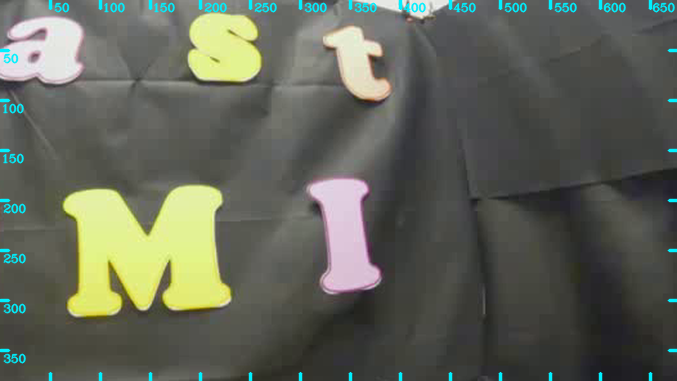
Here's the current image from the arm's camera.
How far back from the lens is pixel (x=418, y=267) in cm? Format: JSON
{"answer_cm": 122.5}
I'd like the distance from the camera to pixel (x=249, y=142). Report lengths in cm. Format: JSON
{"answer_cm": 114.6}
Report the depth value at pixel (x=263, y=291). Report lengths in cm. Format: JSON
{"answer_cm": 96.1}
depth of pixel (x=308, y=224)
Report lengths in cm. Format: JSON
{"answer_cm": 109.8}
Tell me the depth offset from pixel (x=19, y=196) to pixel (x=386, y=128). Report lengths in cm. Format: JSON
{"answer_cm": 58.8}
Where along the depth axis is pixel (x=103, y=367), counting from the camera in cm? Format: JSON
{"answer_cm": 71.2}
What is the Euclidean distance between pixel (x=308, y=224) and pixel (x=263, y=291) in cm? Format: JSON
{"answer_cm": 24.0}
